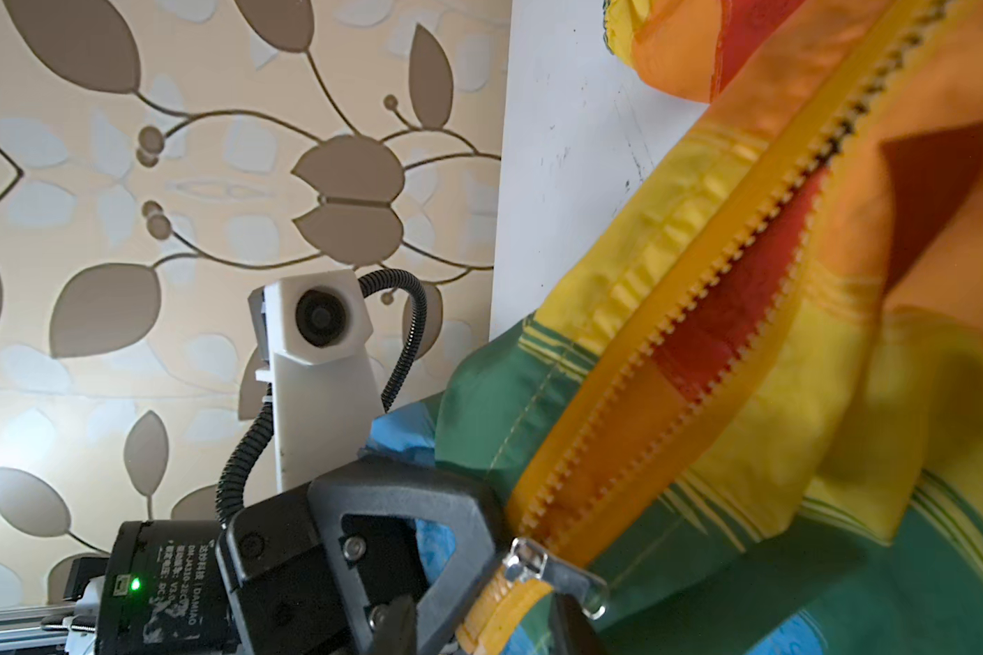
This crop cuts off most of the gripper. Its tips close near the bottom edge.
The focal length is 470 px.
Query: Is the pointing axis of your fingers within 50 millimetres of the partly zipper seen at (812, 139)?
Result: No
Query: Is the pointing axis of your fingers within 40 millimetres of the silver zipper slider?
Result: Yes
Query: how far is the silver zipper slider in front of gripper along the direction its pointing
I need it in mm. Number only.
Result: 20
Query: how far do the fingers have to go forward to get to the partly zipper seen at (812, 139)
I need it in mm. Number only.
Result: 42
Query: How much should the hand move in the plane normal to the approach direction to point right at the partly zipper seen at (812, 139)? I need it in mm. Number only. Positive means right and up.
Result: (69, 81)
